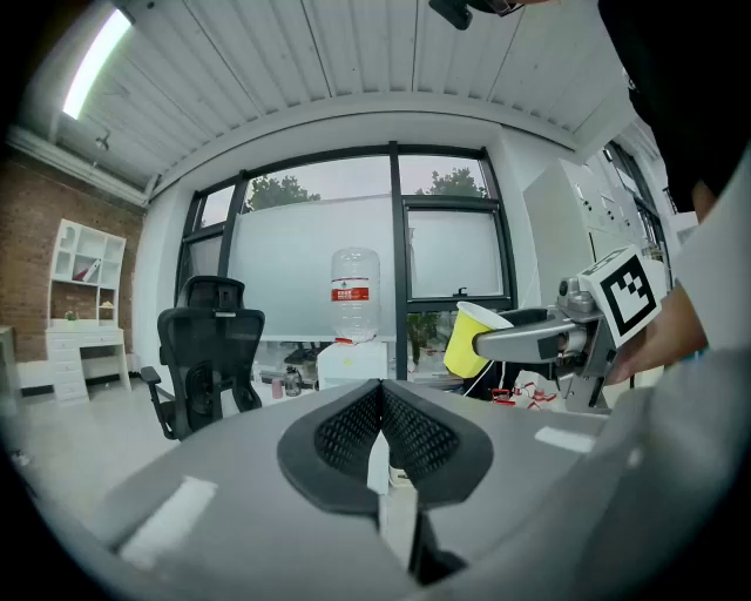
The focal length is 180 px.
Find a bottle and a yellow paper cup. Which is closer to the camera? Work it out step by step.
Bottle: at (356, 268), depth ~ 76.0 cm
Yellow paper cup: at (475, 319), depth ~ 16.6 cm
Comparison: 16.6 < 76.0
Closer: yellow paper cup
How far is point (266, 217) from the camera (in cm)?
140.3
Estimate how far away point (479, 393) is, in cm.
93.1
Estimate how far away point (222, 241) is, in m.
1.328
